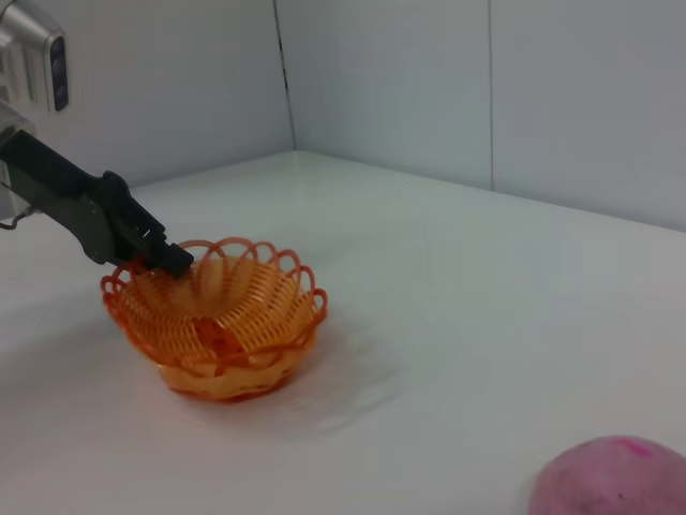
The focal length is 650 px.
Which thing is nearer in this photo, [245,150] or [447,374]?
[447,374]

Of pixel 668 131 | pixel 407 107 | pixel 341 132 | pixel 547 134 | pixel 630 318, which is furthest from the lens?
pixel 341 132

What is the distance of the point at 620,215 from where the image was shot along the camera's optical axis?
56.5 cm

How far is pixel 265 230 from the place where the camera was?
63.4 centimetres

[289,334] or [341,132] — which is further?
[341,132]

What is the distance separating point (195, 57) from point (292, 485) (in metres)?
0.708

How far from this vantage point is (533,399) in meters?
0.328

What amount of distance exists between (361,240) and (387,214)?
0.076m

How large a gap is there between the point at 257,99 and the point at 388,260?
19.60 inches

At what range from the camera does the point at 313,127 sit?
93.7cm

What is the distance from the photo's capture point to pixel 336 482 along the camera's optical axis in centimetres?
28.8

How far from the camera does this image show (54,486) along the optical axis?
0.307 metres

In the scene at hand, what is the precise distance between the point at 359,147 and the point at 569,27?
13.94 inches

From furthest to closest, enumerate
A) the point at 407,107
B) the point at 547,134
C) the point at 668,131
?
the point at 407,107 > the point at 547,134 > the point at 668,131

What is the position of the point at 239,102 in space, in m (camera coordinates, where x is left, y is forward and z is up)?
(0.156, 0.920, 0.221)

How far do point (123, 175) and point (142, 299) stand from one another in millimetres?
480

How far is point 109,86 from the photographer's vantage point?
81.3cm

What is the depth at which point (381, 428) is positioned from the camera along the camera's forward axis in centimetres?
32.0

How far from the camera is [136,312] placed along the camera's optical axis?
409mm

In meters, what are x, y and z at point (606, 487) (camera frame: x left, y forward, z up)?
(-0.080, 0.206, -0.072)

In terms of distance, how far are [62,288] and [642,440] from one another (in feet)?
1.542

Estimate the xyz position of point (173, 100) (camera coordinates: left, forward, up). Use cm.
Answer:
(23.4, 86.3, 21.0)

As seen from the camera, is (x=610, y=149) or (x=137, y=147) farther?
(x=137, y=147)
